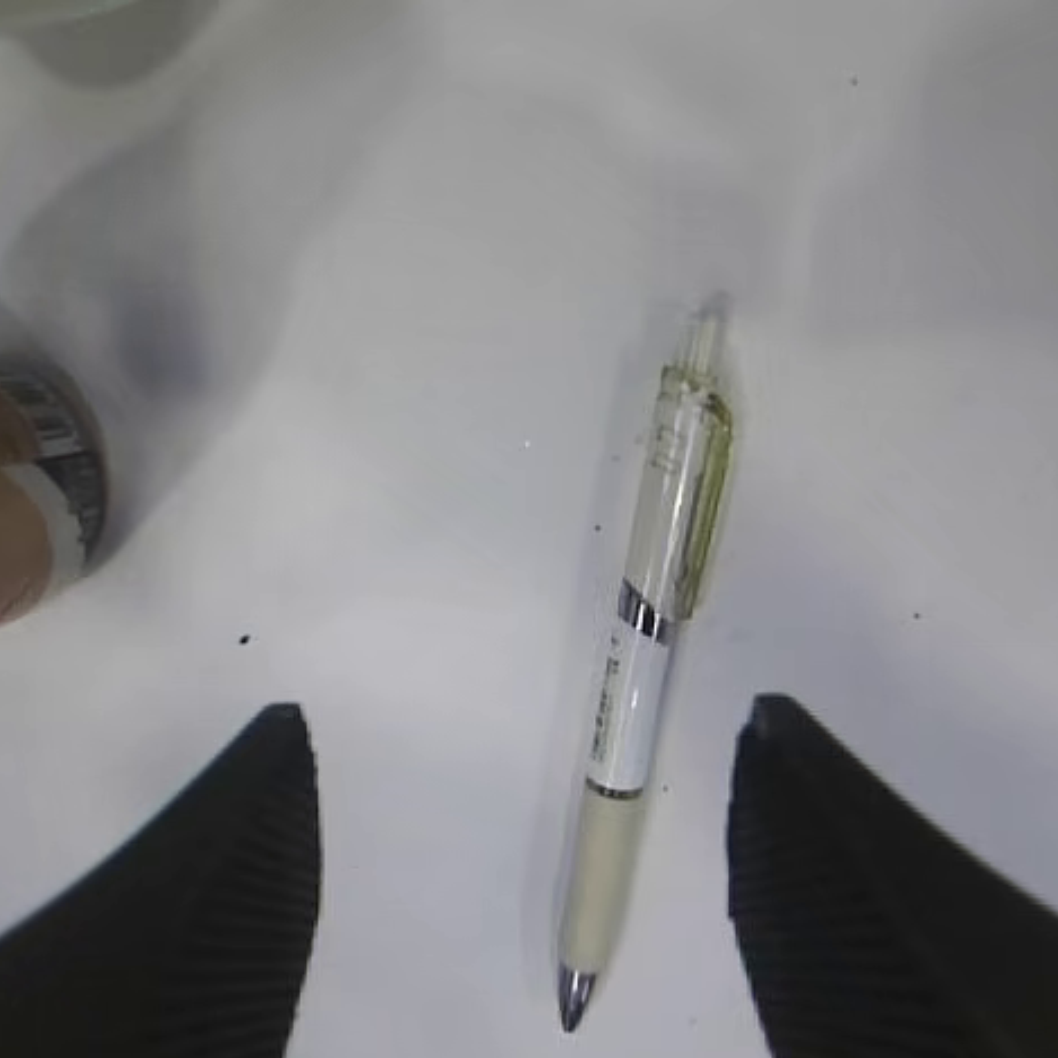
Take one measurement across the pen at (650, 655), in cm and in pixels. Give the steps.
Real size ≈ 14.6 cm
Edge pixels: (584, 1012), (715, 309)
Size in pixels = √((715 - 584)² + (1012 - 309)²) = 715 px
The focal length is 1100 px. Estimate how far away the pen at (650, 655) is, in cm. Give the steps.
Depth = focal length · real size / size in pixels = 1100 · 14.6 / 715 = 22.5 cm
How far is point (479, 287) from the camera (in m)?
0.222
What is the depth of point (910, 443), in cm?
21.0
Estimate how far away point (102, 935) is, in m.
0.076
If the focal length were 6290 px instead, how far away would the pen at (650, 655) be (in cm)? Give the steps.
Depth = focal length · real size / size in pixels = 6290 · 14.6 / 715 = 128.4 cm
